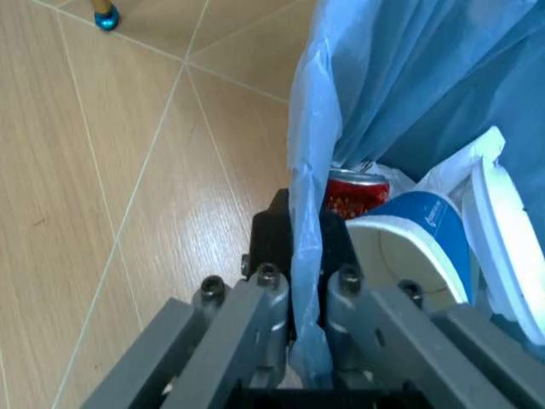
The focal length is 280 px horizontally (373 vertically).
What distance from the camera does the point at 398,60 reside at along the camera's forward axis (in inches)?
6.17

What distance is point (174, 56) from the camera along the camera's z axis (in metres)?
0.376

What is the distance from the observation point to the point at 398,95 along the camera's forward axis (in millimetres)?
176

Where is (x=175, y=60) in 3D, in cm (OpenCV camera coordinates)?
(-13.2, -14.7, 37.5)

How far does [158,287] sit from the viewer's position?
317mm

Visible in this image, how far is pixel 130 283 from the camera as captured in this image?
316 mm

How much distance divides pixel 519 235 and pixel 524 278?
2.2 centimetres

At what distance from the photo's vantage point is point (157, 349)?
0.226 feet

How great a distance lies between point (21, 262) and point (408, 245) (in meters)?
0.401

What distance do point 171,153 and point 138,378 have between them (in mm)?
310

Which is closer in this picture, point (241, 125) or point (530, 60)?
point (530, 60)

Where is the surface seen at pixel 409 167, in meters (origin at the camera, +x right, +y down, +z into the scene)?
(0.105, -0.021, 0.214)

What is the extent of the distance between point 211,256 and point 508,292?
26.8 centimetres

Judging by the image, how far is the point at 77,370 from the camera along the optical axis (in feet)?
0.967

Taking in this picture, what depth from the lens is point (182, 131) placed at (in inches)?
13.94

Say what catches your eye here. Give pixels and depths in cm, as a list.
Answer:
- white round lid (504, 243): 14.0 cm
- red wrapper (353, 193): 20.6 cm
- blue-white paper cup (422, 235): 10.8 cm
- wrinkly light blue bag (409, 85): 17.1 cm

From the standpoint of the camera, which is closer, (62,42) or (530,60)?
(530,60)

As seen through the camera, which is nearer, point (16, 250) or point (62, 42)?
point (16, 250)
